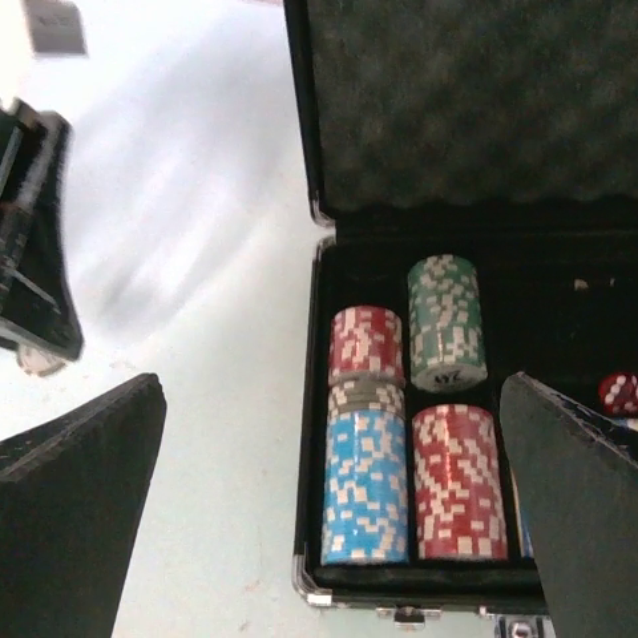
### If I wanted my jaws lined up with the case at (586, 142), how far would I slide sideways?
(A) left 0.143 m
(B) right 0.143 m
B

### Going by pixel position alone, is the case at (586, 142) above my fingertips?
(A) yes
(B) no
A

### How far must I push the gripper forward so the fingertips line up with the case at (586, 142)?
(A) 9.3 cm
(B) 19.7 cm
B

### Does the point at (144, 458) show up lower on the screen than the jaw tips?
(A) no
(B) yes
B

